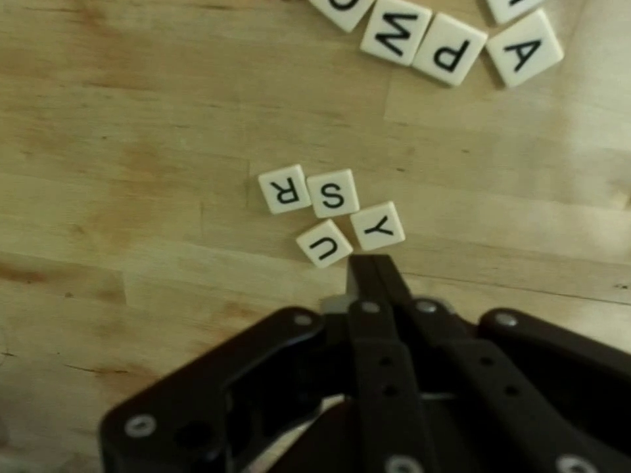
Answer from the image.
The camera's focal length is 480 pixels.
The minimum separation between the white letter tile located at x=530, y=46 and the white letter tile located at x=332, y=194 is 6.2 cm.
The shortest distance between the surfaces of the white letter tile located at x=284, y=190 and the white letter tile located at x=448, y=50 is 5.7 cm.
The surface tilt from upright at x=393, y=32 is 89 deg.
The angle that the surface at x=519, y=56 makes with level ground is 1 deg.
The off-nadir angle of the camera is 31 deg.
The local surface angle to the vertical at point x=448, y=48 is 89 deg.
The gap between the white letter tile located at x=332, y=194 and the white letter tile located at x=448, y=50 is 4.5 cm.
